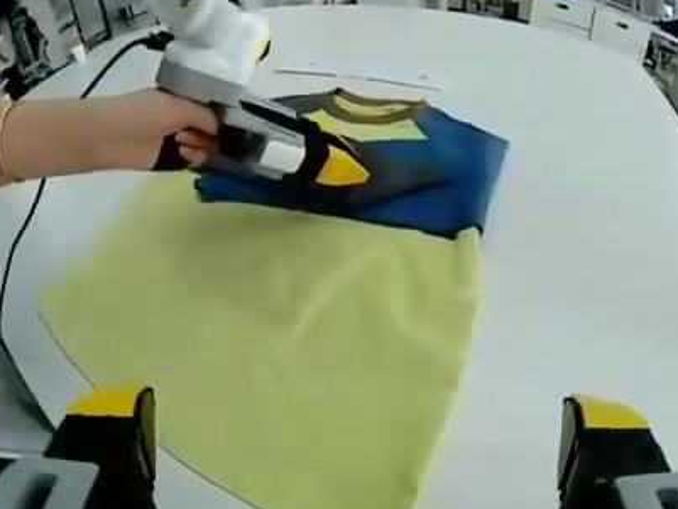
Pixel (x=210, y=114) appears at a camera distance of 22.1 cm.
Measured from the camera, pixel (x=489, y=470) is 15.8 cm away.
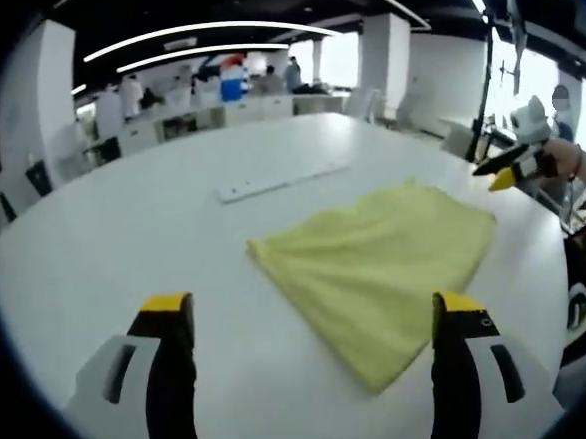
Pixel (x=420, y=87) appears at a camera distance of 333.9 cm.
Measured from the camera, pixel (x=363, y=80) is 374.8 cm away.
